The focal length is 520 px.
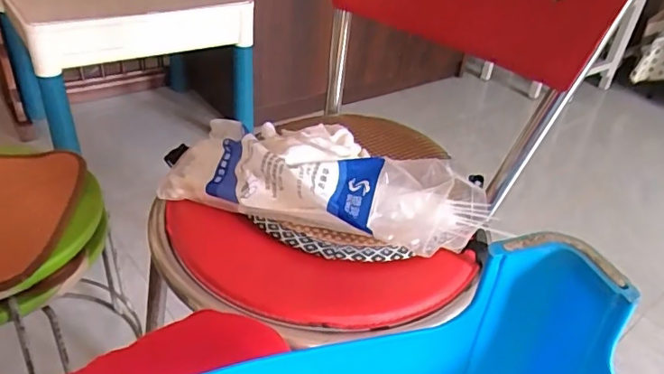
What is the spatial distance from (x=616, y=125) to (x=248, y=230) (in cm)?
194.9

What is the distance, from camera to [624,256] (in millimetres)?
1329

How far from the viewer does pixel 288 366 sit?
246mm

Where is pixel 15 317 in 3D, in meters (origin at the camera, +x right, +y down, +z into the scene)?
(-0.360, 0.148, 0.594)

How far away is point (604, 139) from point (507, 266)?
81.61 inches

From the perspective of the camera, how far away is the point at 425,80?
2.010 metres

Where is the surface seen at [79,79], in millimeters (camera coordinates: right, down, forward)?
(-773, -328, 1600)

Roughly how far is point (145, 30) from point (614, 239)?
4.172 feet

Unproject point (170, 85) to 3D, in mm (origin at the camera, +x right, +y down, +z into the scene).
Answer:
(-541, -339, 1743)

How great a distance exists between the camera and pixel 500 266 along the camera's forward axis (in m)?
0.243

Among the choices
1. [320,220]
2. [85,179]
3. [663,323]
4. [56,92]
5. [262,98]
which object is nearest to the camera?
[320,220]

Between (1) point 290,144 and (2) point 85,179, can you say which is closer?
(1) point 290,144

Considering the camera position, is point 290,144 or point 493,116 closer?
point 290,144

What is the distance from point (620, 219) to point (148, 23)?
1.313 metres

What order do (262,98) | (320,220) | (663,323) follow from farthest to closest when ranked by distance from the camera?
1. (262,98)
2. (663,323)
3. (320,220)

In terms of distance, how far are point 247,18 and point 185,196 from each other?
74.6 centimetres

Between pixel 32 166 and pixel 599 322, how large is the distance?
74.0cm

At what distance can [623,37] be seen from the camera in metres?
2.087

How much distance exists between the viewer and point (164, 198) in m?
0.599

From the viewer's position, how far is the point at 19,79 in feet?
4.339

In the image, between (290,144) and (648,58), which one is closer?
(290,144)

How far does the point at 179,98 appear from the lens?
1.748 m

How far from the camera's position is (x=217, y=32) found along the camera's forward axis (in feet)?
3.994
